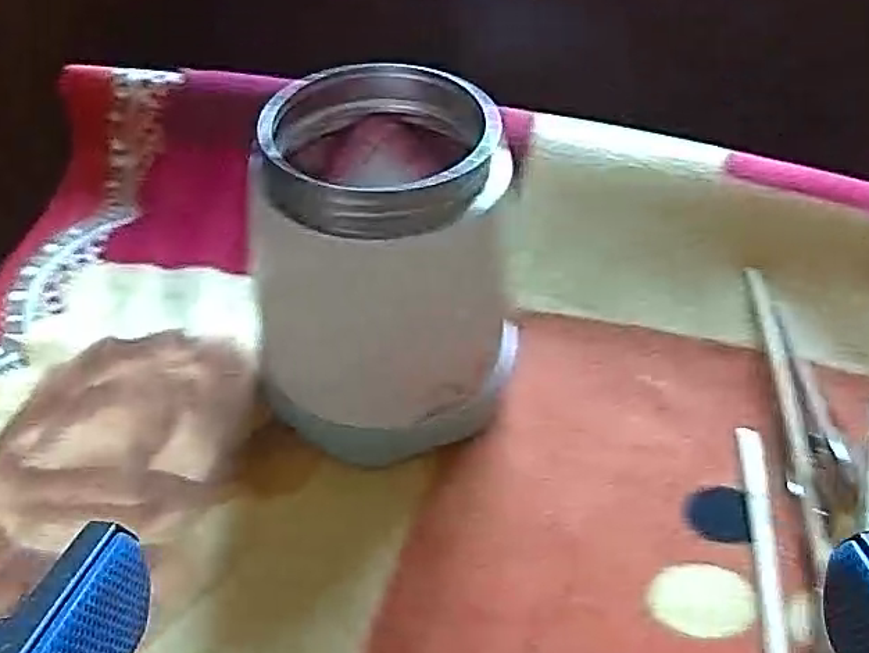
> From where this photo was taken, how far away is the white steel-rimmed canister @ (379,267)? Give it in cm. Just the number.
27.2
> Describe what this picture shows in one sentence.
An open pale container with a metallic rim stands on a colourful patchwork cloth, with some thin stick-like items to the right and blue gripper tips at the bottom corners.
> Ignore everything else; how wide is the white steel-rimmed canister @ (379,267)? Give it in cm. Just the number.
8.9
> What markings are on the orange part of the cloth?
It has round spots, one dark and one pale yellow.
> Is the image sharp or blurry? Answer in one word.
Blurry
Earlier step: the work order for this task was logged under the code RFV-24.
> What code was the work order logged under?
It was RFV-24.
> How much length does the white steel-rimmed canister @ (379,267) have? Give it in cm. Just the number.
15.2
